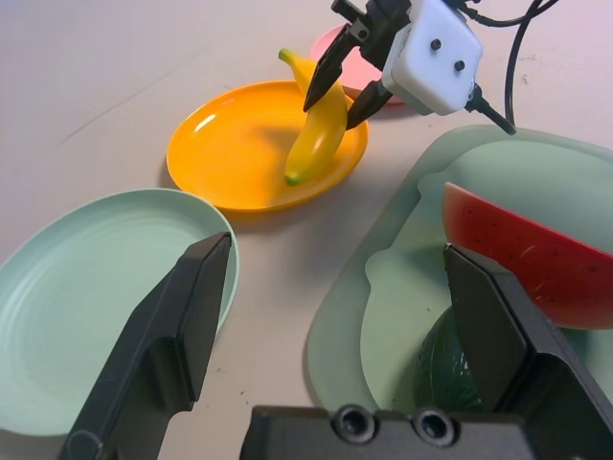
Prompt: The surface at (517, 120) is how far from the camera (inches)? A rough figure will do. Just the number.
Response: 14

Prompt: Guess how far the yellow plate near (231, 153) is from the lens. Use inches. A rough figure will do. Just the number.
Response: 15

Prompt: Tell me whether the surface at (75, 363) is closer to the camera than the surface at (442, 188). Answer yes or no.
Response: yes

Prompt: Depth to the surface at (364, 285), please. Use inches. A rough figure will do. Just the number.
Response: 10

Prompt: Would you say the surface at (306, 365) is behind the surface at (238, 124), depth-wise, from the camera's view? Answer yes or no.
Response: no

